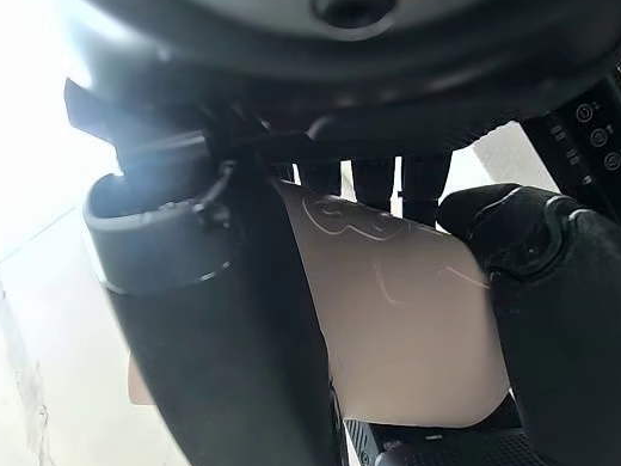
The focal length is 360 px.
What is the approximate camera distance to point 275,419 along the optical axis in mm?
75

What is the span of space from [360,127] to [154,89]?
0.033m

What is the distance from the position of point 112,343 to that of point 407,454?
79.4 centimetres

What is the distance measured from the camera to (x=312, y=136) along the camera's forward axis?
0.065 m

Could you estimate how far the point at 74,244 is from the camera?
764mm

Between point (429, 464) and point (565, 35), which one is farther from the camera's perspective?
point (429, 464)

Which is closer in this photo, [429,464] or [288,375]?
[288,375]

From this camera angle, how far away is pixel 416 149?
77 mm

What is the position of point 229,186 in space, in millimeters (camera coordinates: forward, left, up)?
(64, 14, 8)

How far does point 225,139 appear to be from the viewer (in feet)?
0.214

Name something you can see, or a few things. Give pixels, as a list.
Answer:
- cup (394, 316)

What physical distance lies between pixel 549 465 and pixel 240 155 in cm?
10.2

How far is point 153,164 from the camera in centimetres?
6.3

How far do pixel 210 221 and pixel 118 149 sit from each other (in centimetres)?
1.9

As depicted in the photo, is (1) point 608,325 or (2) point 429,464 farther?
(2) point 429,464

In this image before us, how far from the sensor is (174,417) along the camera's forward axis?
73 mm

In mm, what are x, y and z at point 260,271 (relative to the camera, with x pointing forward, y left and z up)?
(69, 9, -7)

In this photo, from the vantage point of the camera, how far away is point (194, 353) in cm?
6.9
